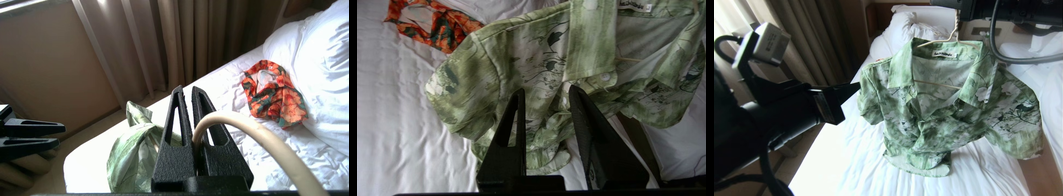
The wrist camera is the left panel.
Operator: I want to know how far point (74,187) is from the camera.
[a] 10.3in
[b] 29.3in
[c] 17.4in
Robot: b
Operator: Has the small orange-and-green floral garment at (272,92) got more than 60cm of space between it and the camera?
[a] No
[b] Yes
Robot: b
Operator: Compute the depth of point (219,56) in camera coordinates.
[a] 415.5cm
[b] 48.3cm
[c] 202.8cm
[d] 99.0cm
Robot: c
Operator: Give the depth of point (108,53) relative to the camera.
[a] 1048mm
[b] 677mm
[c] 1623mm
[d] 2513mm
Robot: c
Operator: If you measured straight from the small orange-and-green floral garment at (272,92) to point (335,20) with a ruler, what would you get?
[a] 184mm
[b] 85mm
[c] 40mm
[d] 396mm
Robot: d
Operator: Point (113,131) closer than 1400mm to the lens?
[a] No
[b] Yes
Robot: b
